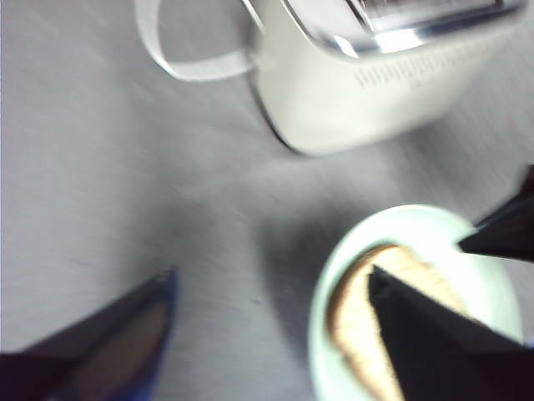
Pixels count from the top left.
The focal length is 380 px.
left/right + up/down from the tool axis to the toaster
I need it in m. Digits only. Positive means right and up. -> (0.070, 0.060)
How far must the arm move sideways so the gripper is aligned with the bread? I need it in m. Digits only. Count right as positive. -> 0.053
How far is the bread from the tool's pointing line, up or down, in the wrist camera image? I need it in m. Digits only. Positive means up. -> -0.091
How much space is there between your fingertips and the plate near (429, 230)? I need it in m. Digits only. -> 0.215
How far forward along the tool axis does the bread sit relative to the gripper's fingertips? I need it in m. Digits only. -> 0.092
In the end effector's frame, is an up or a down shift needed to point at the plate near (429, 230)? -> down
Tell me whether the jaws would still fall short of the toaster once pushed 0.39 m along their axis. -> No
